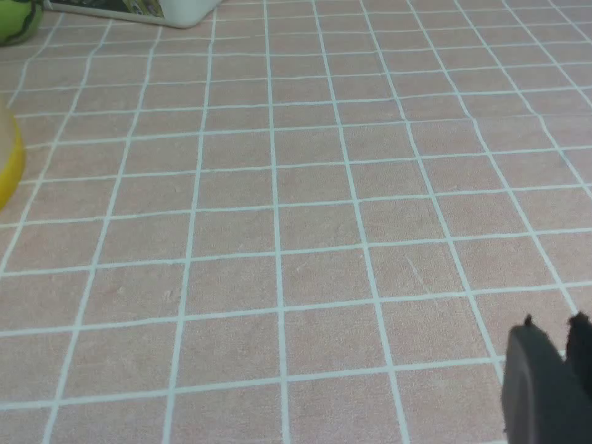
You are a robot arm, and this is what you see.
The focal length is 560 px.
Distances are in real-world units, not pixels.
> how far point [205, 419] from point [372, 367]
76 mm
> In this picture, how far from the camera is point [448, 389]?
243 mm
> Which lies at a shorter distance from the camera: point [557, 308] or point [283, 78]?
point [557, 308]
